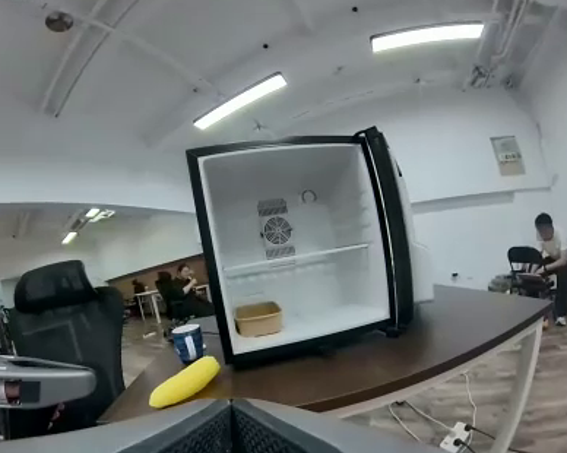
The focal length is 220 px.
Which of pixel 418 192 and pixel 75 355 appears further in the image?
pixel 418 192

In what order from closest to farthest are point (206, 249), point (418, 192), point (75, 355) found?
point (206, 249)
point (75, 355)
point (418, 192)

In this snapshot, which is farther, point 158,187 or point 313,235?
point 158,187

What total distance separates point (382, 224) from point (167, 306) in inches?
146.08

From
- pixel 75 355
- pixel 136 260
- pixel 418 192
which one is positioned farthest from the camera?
pixel 136 260

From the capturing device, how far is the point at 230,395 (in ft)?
1.025

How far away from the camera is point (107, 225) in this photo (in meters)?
4.146

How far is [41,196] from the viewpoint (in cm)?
169.2

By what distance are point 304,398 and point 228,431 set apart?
0.294 m

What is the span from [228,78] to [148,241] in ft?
11.769

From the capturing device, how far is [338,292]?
70.0 cm

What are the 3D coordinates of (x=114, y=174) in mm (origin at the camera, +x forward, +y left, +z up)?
(2694, 2377, 897)

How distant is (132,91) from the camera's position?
2.417m

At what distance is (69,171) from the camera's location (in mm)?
2065

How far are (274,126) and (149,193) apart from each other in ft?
7.857

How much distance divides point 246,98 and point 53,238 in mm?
4742

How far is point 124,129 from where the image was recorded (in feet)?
9.717

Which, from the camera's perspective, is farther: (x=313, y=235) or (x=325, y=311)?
(x=313, y=235)

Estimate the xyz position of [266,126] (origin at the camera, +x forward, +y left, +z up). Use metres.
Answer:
(3.889, 0.244, 1.757)

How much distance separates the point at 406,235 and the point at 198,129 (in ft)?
12.551

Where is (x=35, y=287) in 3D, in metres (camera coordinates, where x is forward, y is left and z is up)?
(0.492, 0.927, -0.169)

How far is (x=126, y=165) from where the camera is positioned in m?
2.908

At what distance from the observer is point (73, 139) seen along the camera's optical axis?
2.186m
